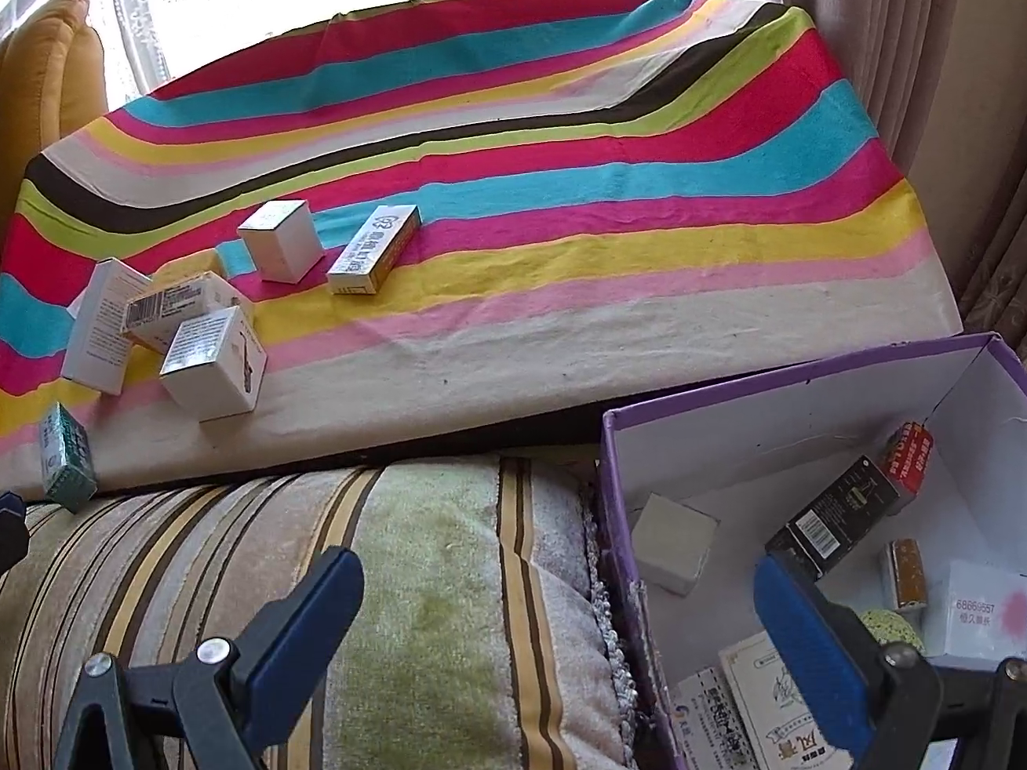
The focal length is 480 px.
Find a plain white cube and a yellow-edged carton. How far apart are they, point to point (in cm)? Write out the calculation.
Plain white cube: at (673, 542), depth ≈ 24.5 cm
Yellow-edged carton: at (373, 251), depth ≈ 25.8 cm
Gap across the image ≈ 23.5 cm
Depth gap = 25.8 - 24.5 = 1.3 cm
Straight-line distance = √(gap across the image² + depth gap²) = √(23.5² + 1.3²) = 23.5 cm
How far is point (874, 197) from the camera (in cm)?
29.4
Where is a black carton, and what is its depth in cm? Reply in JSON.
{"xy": [839, 514], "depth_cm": 24.2}
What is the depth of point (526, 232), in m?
0.29
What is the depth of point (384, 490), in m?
0.18
